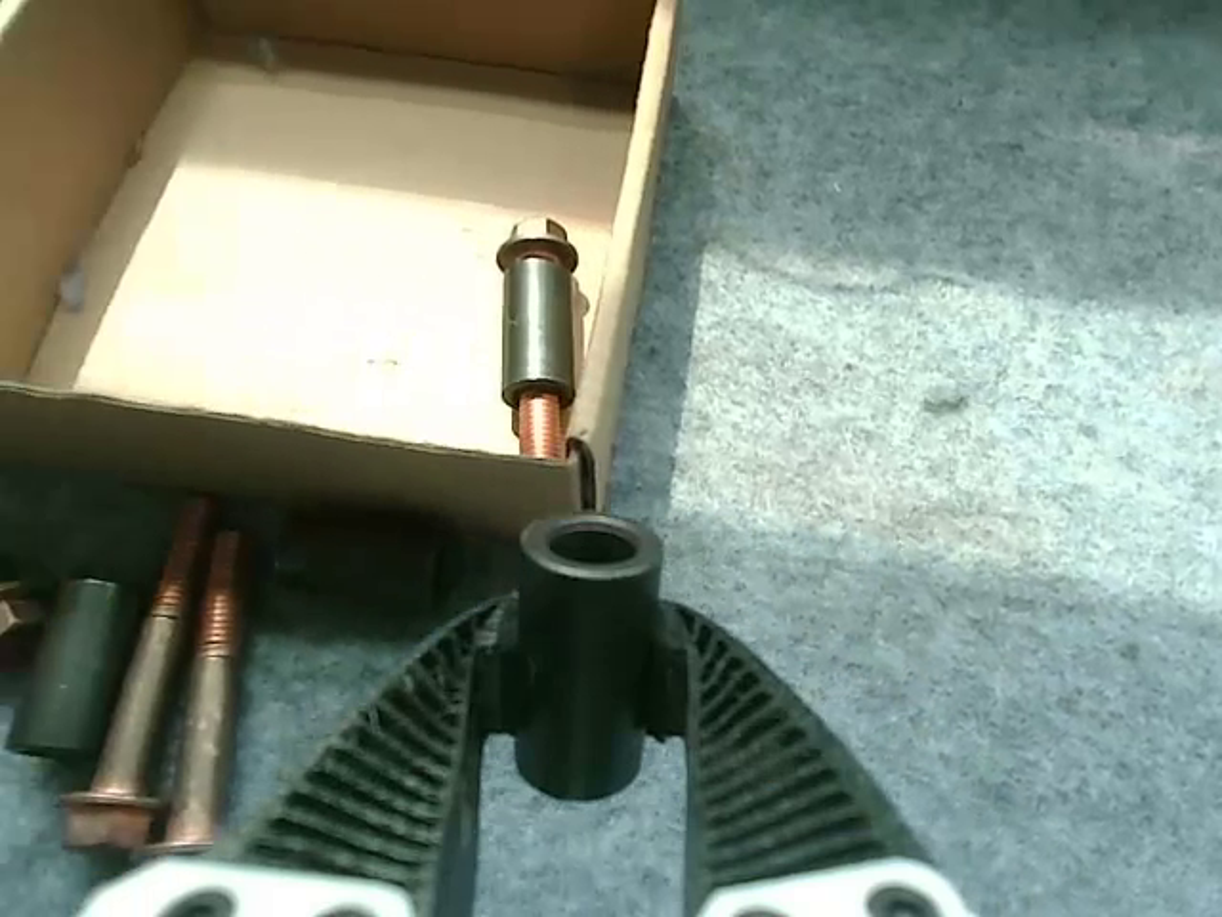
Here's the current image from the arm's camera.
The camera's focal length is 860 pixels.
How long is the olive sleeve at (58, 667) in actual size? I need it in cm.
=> Roughly 3.5 cm.
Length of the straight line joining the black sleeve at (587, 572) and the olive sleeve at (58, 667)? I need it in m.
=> Roughly 0.132 m.
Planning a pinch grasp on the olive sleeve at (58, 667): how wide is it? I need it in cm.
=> Roughly 1.7 cm.
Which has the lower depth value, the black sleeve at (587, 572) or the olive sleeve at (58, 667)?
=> The black sleeve.
